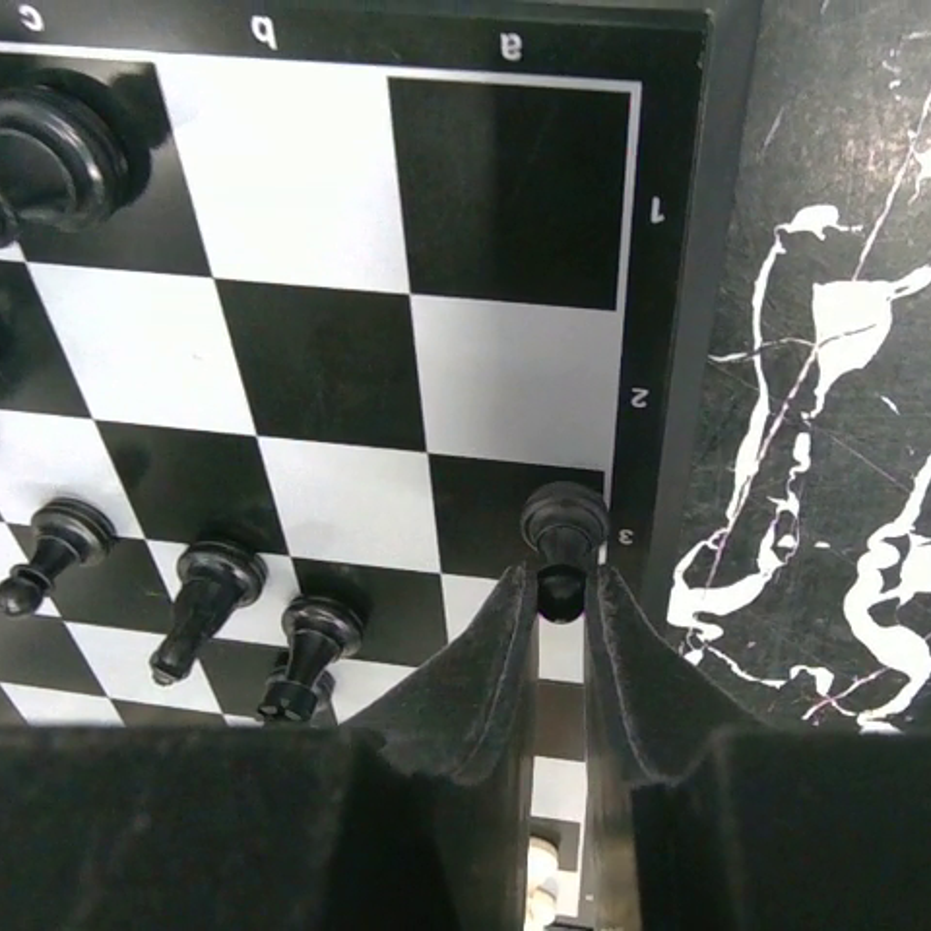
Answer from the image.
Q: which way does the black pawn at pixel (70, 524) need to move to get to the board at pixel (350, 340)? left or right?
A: Right.
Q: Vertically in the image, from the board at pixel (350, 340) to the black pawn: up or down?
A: Down.
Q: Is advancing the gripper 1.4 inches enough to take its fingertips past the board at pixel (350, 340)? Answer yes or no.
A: Yes.
